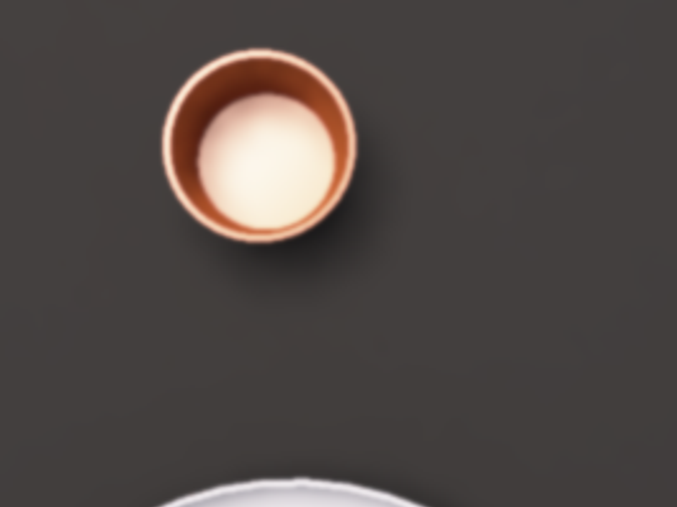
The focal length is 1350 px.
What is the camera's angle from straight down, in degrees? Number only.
1

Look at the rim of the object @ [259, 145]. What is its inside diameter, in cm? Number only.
5.7

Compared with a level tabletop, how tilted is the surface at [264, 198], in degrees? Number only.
0

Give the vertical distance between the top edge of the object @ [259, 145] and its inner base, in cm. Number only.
7.2

